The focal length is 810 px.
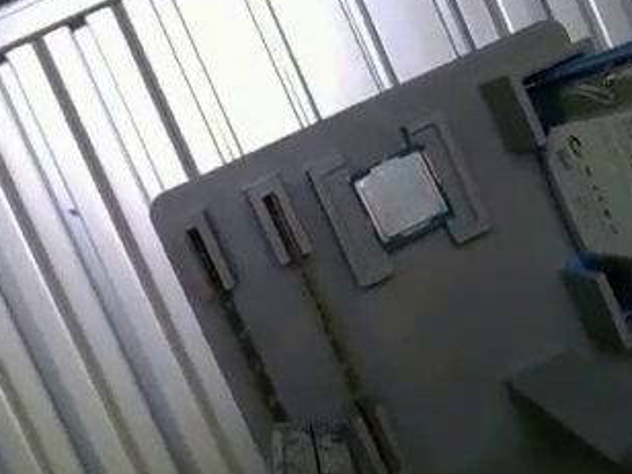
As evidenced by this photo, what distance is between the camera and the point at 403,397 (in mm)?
378

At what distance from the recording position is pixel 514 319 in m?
0.381

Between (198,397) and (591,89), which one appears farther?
(198,397)

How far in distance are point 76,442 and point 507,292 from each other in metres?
0.211

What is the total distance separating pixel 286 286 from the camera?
368 mm

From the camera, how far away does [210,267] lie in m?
0.346

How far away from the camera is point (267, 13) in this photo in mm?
369

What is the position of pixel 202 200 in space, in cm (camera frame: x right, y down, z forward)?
(-5.1, -1.7, 36.1)

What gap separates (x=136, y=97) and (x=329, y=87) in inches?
3.47

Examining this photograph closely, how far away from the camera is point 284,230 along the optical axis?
13.78 inches

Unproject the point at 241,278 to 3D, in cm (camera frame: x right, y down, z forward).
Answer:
(-3.4, 1.9, 36.6)

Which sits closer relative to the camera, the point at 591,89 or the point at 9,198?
the point at 591,89

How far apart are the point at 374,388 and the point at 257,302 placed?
0.067 metres

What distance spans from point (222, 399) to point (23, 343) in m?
0.096

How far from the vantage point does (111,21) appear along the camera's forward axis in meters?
0.361

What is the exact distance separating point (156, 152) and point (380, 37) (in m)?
0.115

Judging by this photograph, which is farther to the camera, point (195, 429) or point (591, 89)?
point (195, 429)

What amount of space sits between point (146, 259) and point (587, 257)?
0.198 m

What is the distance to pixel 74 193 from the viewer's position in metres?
0.364

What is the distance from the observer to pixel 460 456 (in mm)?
383

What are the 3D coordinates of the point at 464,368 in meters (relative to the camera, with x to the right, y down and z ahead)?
(0.068, 0.060, 0.380)
